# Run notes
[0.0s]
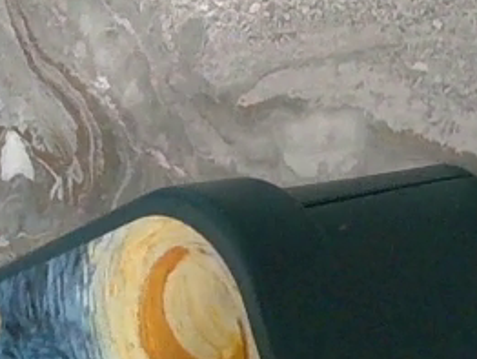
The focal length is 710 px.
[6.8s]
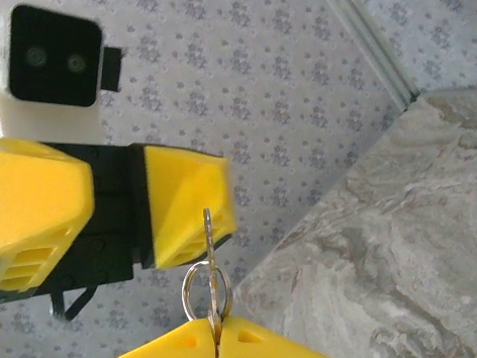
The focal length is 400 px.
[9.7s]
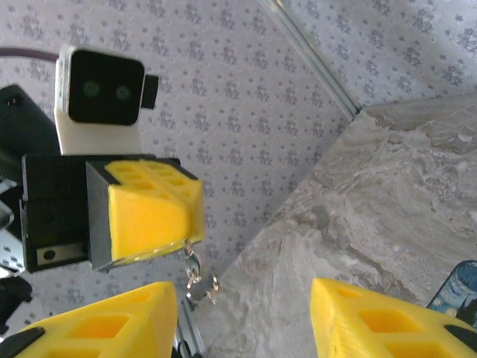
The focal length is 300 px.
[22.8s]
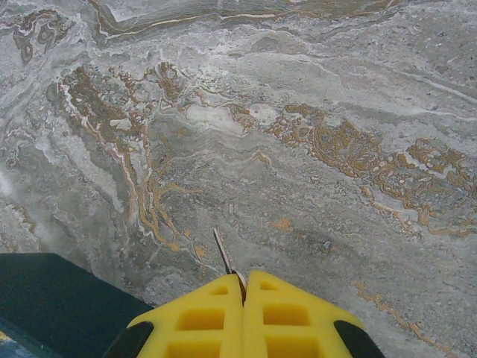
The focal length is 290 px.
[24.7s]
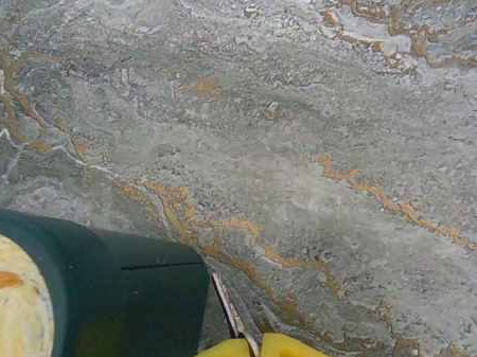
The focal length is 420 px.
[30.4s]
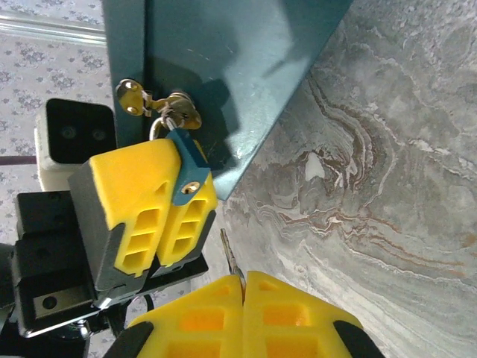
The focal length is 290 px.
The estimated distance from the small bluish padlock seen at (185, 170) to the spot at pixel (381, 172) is 8.7 centimetres.
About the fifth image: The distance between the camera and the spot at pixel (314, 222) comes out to 12.4 centimetres.
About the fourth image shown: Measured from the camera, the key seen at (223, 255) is 15.4 centimetres away.
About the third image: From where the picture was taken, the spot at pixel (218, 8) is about 73.1 centimetres away.
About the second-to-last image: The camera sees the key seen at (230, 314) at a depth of 12.4 centimetres.
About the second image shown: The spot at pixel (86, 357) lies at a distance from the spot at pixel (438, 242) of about 64.5 centimetres.
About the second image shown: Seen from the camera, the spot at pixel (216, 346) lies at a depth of 7.7 centimetres.
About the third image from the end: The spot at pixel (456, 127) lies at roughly 14.7 centimetres from the camera.
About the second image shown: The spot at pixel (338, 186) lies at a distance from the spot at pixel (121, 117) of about 42.0 centimetres.
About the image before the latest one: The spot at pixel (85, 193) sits 14.1 centimetres from the camera.
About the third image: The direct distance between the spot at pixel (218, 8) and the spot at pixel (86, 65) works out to 67.5 centimetres.
